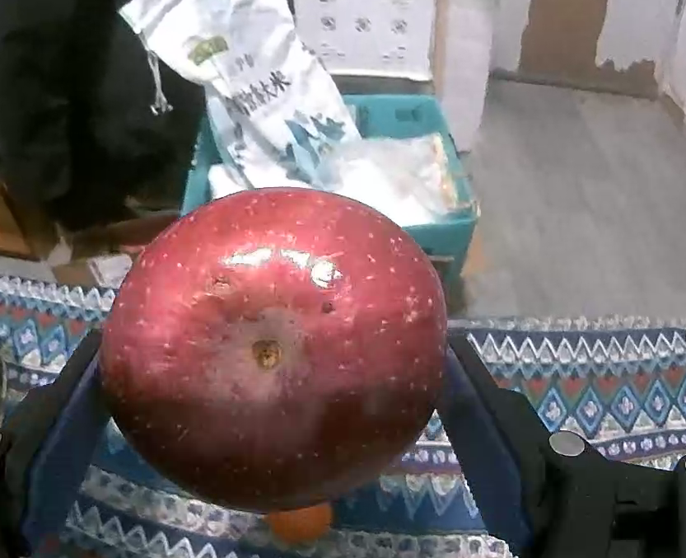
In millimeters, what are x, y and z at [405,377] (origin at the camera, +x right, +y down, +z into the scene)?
(11, 18, 89)

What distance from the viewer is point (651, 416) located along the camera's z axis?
15.31 inches

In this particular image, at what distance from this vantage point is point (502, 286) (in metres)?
0.989

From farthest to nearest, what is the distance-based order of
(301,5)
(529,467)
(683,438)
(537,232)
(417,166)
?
(537,232)
(301,5)
(417,166)
(683,438)
(529,467)

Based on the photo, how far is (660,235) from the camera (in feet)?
3.581

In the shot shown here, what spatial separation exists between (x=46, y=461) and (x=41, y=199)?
705 mm

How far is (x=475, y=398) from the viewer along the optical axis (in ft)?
0.304

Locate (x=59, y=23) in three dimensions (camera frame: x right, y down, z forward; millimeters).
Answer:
(-340, -305, 489)

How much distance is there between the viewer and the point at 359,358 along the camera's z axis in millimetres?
85

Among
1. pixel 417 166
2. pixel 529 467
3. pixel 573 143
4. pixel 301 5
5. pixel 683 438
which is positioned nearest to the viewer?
pixel 529 467

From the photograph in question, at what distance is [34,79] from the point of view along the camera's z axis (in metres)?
0.522

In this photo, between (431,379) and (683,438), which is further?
(683,438)

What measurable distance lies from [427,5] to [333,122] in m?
0.227

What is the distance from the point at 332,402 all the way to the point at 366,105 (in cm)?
70.8

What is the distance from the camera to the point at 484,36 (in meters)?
1.019

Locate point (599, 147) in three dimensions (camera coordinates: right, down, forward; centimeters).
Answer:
(76.5, -35.2, 132.1)

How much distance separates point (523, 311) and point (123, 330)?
3.099 feet

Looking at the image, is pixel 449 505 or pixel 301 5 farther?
pixel 301 5

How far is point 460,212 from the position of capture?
583 millimetres

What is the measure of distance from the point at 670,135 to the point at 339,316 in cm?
176.6

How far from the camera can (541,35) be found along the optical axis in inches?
56.76

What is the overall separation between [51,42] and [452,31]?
83.9 cm
